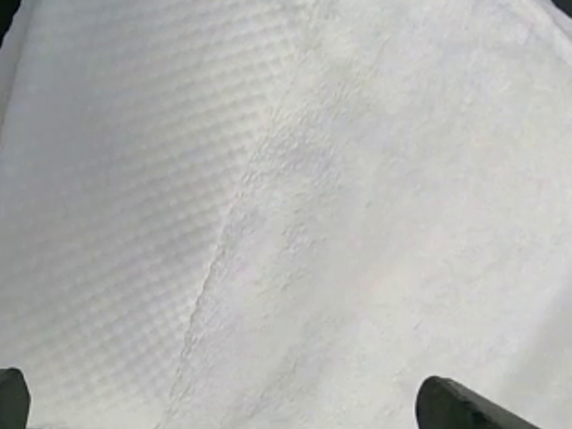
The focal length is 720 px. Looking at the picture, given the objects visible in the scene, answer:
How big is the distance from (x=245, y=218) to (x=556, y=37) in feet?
0.463

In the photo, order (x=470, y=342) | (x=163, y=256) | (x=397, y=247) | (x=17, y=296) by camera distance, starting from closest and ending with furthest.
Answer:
(x=17, y=296) < (x=163, y=256) < (x=397, y=247) < (x=470, y=342)

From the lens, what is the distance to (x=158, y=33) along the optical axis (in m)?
0.200

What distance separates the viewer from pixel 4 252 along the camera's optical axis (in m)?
0.183

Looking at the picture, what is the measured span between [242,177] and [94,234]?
0.162 ft

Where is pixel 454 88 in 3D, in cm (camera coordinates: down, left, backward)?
(-4.3, -5.8, -26.0)

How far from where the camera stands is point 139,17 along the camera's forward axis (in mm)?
198

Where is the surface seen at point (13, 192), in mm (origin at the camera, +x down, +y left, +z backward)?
(-6, 71, -184)

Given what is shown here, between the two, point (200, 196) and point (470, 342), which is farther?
point (470, 342)

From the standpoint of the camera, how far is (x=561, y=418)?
0.335m

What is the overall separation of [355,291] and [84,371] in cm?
10.3

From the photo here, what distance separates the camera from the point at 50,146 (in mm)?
187

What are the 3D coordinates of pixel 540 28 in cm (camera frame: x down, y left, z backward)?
(-6.6, -9.1, -27.2)

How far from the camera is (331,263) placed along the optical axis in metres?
0.245

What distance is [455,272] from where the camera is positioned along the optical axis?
0.280 m

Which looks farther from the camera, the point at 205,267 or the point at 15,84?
the point at 205,267

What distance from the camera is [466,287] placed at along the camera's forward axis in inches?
11.24

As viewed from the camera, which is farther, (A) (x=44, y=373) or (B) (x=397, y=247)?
(B) (x=397, y=247)

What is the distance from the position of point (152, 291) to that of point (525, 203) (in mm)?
162

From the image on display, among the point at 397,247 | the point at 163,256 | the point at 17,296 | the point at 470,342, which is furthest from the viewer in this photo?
the point at 470,342

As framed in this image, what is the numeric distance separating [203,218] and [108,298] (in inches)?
1.47

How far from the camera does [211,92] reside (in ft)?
0.686
